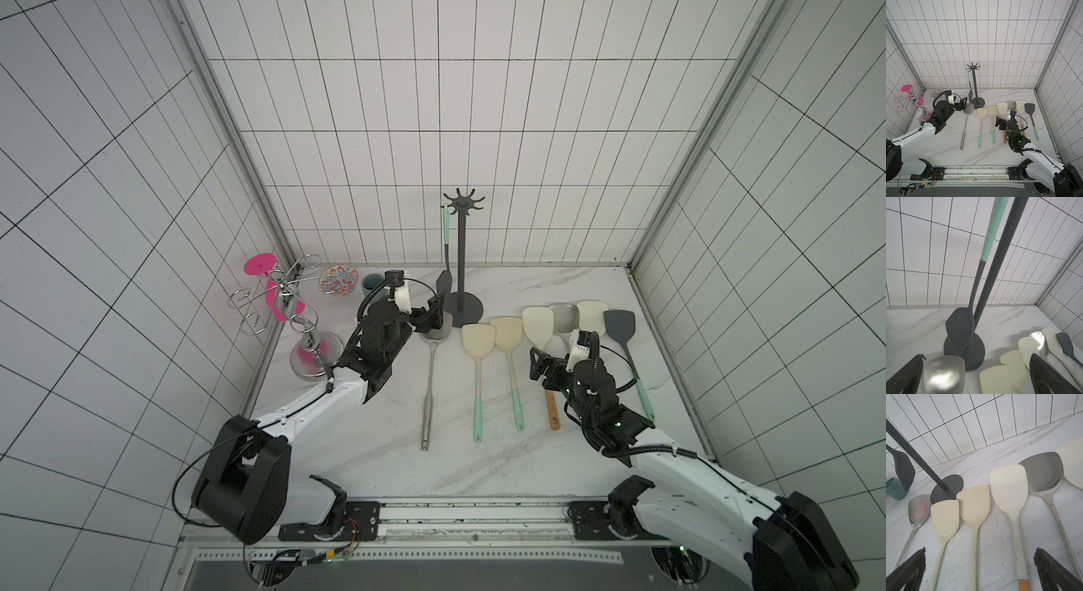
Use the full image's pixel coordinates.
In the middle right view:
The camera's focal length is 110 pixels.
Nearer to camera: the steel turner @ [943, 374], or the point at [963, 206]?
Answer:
the steel turner @ [943, 374]
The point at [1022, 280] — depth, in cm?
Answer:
63.2 centimetres
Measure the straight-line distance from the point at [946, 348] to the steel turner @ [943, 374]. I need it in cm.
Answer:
7.9 centimetres
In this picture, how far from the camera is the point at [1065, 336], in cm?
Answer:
55.1 centimetres
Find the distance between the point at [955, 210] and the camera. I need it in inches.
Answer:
12.7 inches
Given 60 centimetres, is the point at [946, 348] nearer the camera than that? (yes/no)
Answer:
yes
